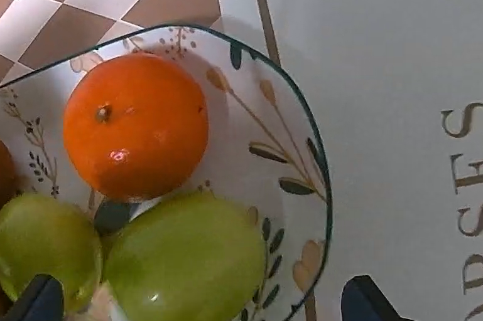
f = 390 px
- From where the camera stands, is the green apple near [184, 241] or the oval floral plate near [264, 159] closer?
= green apple
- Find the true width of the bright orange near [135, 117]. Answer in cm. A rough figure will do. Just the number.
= 6
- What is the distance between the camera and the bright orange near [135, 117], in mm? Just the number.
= 141
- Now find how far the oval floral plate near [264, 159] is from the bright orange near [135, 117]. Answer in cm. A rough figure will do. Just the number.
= 6
